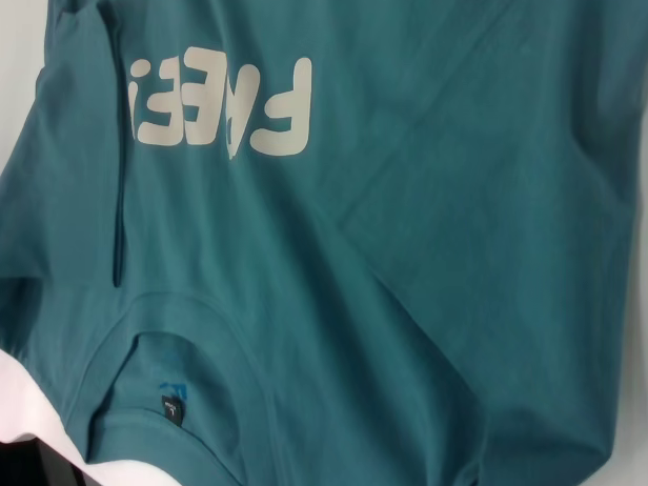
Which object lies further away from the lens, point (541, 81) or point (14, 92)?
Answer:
Measured from the camera, the farther of point (541, 81) and point (14, 92) is point (14, 92).
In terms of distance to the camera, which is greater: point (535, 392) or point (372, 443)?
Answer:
Between point (372, 443) and point (535, 392), the one that lies farther from the camera is point (372, 443).
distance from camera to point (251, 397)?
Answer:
From the lens, point (251, 397) is about 30.8 cm away.
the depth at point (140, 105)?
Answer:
Point (140, 105) lies at roughly 40.1 cm from the camera.
